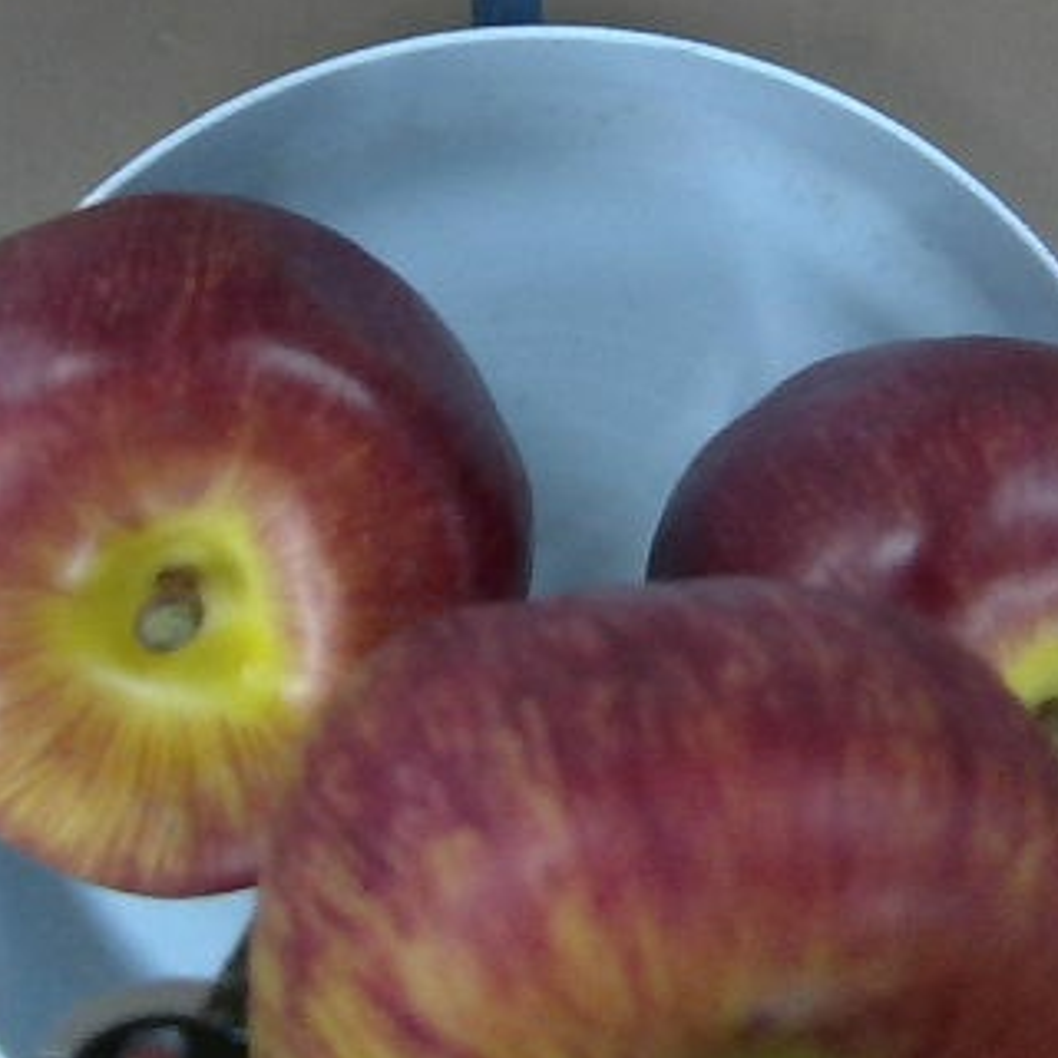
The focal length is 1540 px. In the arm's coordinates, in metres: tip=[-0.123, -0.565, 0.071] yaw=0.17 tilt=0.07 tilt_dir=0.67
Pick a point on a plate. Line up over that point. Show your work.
Plate: pixel (646, 223)
Going straight down, the gripper lands at: (558, 685)
Offset right in the image ≈ 0.013 m
Offset up in the image ≈ 0.070 m
Image right, in the arm's axes = (cos(yaw), sin(yaw)) = (cos(0.17), sin(0.17)) = (0.986, 0.169)
Image up, in the arm's axes = (-sin(yaw), cos(yaw)) = (-0.169, 0.986)
Move = offset right * image right + offset up * image up = 0.013 * (0.986, 0.169) + 0.070 * (-0.169, 0.986) = (0.001, 0.071) m
Target = tip + move = (-0.123, -0.565) + (0.001, 0.071) = (-0.122, -0.494) m
Length of the move = sqrt(0.001^2 + 0.071^2) = 0.071 m
Already lined up (within 0.02 m)? 0.071 >= 0.02, so no
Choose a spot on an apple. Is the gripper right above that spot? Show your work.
Apple: pixel (170, 447)
Going straight down, the gripper lands at: (558, 685)
Offset right in the image ≈ -0.044 m
Offset up in the image ≈ 0.048 m
Image right, in the arm's axes = (cos(yaw), sin(yaw)) = (cos(0.17), sin(0.17)) = (0.986, 0.169)
Image up, in the arm's axes = (-sin(yaw), cos(yaw)) = (-0.169, 0.986)
Move = offset right * image right + offset up * image up = -0.044 * (0.986, 0.169) + 0.048 * (-0.169, 0.986) = (-0.051, 0.040) m
Target = tip + move = (-0.123, -0.565) + (-0.051, 0.040) = (-0.174, -0.525) m
Length of the move = sqrt((-0.051)^2 + 0.040^2) = 0.065 m
Lined up (within 0.02 m)? 0.065 >= 0.02, so no
